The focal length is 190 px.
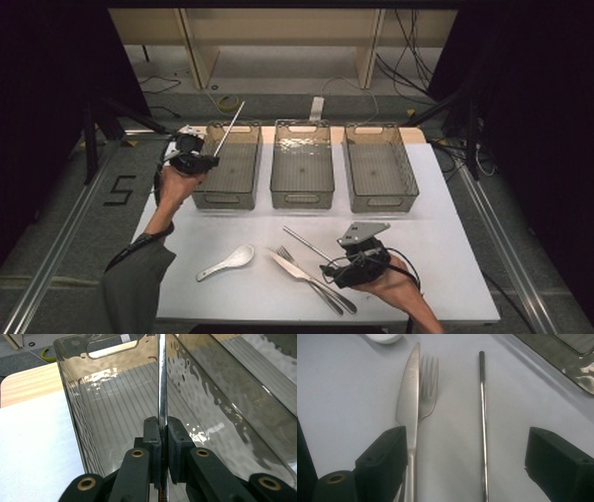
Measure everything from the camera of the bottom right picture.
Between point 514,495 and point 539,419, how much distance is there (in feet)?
0.26

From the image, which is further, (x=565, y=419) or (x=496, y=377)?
(x=496, y=377)

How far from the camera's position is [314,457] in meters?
0.17

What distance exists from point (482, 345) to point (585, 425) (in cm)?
14.7

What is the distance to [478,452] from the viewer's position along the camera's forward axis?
0.561 ft

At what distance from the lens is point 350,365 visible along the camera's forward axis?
0.23 m

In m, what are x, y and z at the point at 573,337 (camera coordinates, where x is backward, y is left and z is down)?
(-0.180, -0.124, -0.077)

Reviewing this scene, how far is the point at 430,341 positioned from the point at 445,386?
0.08m

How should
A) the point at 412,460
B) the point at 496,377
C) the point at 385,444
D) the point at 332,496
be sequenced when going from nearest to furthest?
1. the point at 332,496
2. the point at 385,444
3. the point at 412,460
4. the point at 496,377

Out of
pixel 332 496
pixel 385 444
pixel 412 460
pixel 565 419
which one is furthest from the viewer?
pixel 565 419

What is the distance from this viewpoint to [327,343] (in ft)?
0.82

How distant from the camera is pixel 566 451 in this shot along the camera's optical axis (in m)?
0.07

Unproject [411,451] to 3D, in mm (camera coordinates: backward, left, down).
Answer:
(-160, 29, 29)

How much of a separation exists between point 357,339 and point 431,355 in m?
0.10

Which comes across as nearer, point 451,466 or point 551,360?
point 451,466

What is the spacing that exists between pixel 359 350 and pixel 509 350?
18.8 cm

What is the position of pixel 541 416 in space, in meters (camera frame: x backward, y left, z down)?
(-0.186, -0.097, -0.001)

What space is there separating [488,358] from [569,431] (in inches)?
4.73

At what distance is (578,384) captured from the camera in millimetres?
198

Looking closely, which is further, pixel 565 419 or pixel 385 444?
pixel 565 419

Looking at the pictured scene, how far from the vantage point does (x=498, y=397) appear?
0.655 feet

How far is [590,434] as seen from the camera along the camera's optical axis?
17.5 centimetres

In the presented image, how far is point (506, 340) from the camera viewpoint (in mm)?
242
